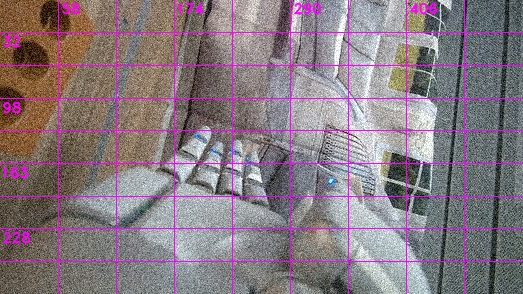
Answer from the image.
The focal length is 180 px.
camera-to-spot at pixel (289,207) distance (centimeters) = 48
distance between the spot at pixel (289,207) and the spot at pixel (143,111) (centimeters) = 39
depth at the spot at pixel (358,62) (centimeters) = 61
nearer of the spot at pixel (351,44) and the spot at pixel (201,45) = spot at pixel (201,45)
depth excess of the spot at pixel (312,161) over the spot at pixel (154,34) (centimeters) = 16
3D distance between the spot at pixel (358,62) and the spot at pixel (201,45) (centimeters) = 51
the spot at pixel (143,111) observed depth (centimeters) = 34
